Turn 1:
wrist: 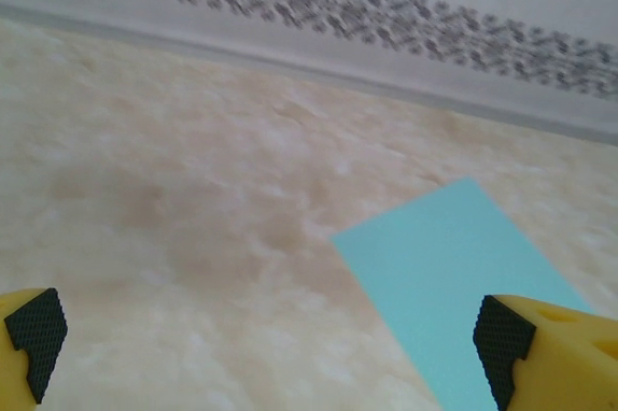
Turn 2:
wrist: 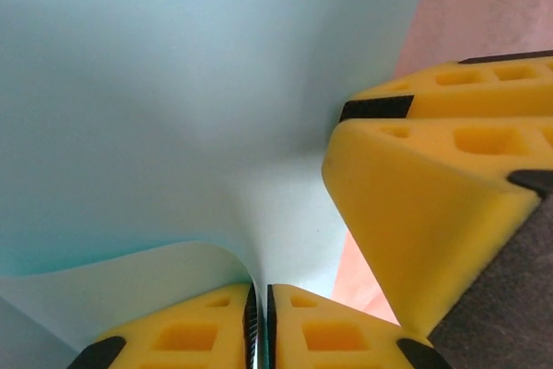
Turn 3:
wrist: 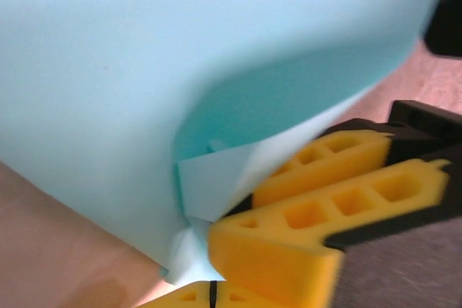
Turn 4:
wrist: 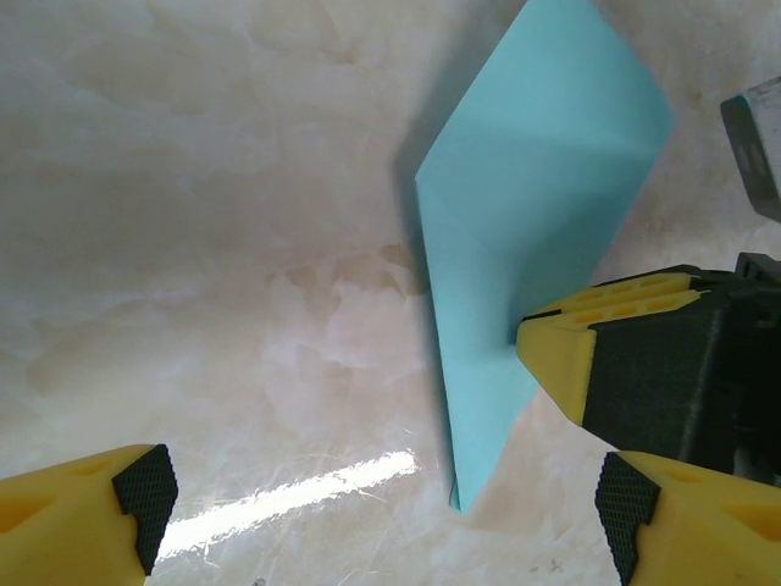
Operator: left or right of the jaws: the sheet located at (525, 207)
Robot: right
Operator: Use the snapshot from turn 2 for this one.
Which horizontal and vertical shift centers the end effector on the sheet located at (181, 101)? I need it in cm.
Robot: left: 1.5cm, up: 5.3cm
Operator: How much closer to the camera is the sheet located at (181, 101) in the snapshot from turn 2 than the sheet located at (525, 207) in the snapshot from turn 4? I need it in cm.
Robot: 12.8cm
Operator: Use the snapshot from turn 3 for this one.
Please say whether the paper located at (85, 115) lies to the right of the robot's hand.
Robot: no
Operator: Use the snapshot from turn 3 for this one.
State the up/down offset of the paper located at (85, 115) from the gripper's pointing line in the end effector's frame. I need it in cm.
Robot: up: 5.4cm
